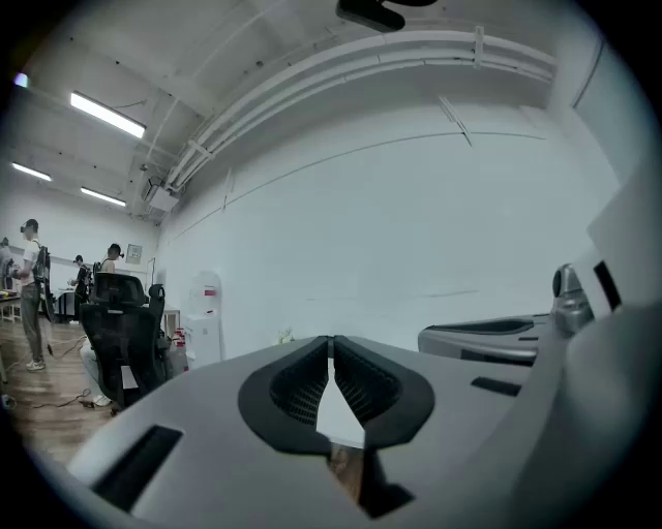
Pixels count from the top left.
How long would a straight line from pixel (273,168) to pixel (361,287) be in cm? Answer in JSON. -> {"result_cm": 134.0}
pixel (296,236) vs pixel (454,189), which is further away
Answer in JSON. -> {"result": "pixel (296,236)"}
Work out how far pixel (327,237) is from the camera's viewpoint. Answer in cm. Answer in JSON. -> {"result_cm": 99.2}
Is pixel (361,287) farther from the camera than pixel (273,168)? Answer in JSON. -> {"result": false}
